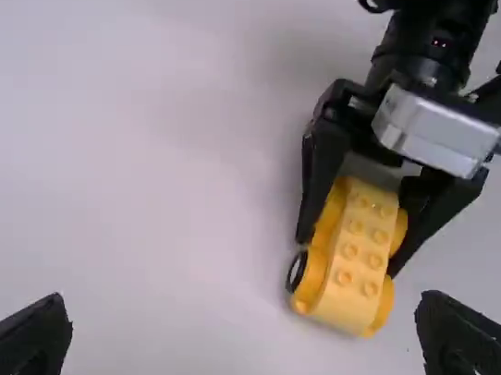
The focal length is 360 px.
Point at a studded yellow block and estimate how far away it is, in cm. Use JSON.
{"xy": [342, 289], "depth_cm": 20.2}
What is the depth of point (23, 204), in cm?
23.7
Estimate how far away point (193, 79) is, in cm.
29.2
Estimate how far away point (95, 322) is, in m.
0.215
